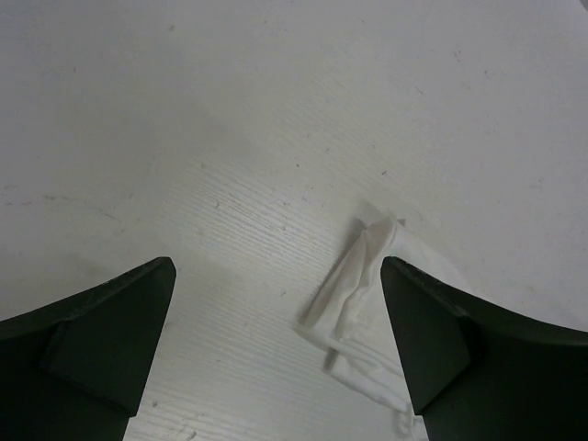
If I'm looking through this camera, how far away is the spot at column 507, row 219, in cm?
35.8 cm.
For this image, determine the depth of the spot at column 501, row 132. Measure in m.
0.359 m.
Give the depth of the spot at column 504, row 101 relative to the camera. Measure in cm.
36.3 cm.
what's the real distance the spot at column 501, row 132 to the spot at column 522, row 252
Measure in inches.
4.9 in.
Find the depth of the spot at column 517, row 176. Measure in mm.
368 mm.
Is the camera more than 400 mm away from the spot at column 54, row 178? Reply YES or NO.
NO.
